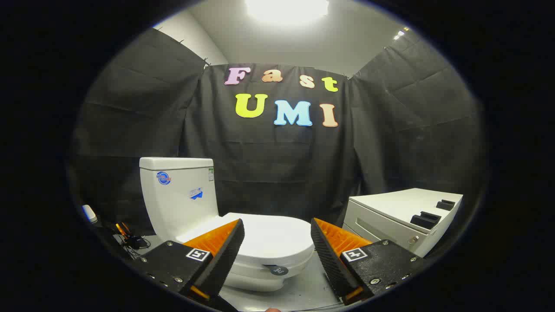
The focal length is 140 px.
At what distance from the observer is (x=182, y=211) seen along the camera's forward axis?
38.8 cm

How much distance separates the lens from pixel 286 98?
133.1cm

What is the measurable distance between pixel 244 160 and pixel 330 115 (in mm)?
981

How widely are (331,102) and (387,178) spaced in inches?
42.35

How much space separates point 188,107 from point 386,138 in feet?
6.072

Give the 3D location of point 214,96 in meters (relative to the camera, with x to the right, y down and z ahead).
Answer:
(-0.700, -0.776, 1.219)

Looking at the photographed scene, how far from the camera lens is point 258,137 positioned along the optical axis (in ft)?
4.021

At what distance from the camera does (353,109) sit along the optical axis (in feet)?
4.070

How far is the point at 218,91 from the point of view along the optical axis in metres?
1.229

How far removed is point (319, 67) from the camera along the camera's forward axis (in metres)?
1.964

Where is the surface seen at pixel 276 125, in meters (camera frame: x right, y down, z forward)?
(-0.047, -0.381, 1.262)

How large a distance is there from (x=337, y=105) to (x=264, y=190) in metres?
1.249

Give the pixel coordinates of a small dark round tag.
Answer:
[279,270]

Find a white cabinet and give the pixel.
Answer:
(401,216)

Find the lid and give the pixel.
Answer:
[271, 236]

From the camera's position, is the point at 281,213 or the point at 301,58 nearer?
the point at 281,213

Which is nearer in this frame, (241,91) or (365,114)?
(365,114)

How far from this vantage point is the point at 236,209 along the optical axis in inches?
43.85

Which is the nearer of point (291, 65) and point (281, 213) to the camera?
point (281, 213)

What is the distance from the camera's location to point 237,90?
4.261 feet
